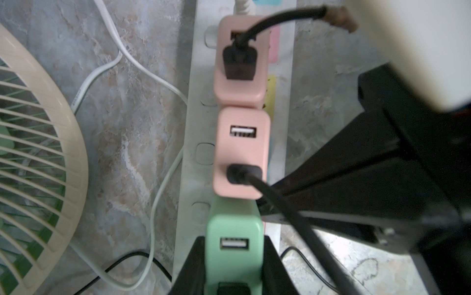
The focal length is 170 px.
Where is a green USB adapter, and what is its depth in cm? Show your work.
Position in the image: (234, 229)
Opposite edges: (204, 245), (263, 246)
Apparent span = sqrt((263 - 204)^2 + (246 - 245)^2) = 59 px
Actual span: about 2.3 cm
Distance from the camera = focal length * actual span / apparent span = 170 * 2.3 / 59 = 6.6 cm
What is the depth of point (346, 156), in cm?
6.7
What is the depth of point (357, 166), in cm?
6.4
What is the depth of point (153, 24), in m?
0.160
